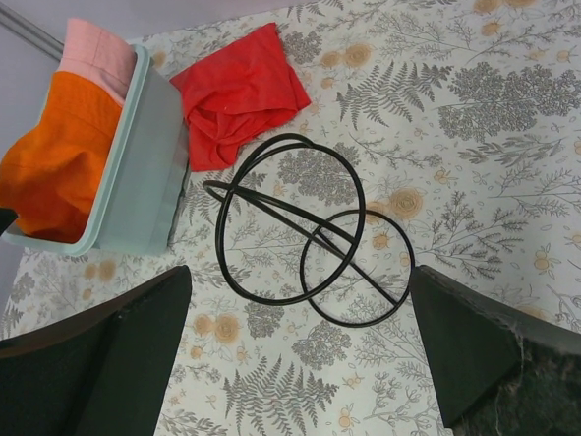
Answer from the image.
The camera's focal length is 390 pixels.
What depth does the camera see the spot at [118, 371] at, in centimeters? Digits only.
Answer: 9.2
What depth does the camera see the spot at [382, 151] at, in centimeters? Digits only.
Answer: 49.7
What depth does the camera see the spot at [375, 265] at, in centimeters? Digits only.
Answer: 46.3
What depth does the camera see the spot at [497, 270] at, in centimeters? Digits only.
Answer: 40.4
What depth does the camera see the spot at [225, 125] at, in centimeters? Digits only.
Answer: 57.4
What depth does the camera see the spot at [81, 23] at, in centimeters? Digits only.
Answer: 47.8
